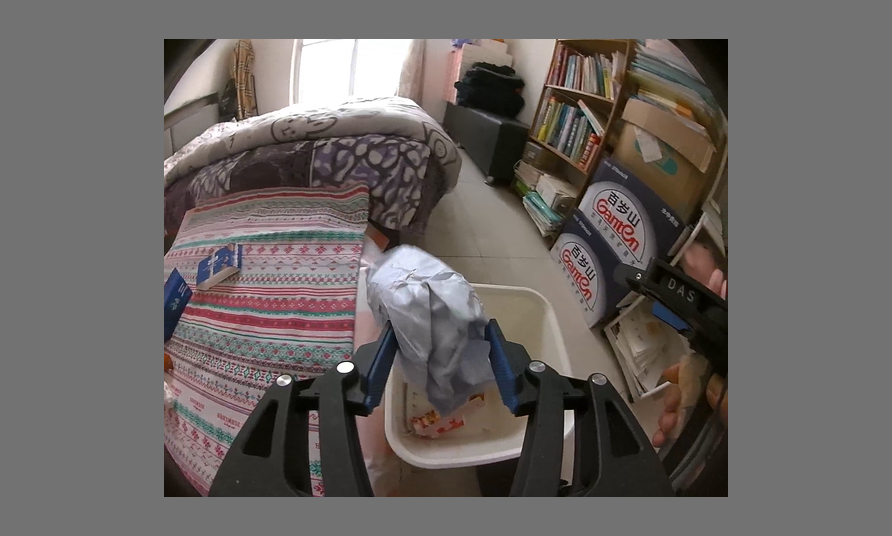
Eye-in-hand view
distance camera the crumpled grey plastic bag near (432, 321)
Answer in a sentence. It's roughly 108 millimetres from the lens.
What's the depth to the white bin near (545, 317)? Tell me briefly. 291 millimetres or so.
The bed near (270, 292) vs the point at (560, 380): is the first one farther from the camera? yes
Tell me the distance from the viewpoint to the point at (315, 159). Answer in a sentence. I'd estimate 381 millimetres.
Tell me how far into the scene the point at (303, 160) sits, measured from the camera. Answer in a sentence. The camera is 373 millimetres from the point at (303, 160).
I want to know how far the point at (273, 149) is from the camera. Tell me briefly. Depth: 355 millimetres.
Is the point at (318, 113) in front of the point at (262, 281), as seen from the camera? no
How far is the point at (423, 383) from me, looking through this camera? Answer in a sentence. The depth is 112 millimetres.
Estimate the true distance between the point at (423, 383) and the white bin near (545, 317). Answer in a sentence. It's about 242 millimetres.
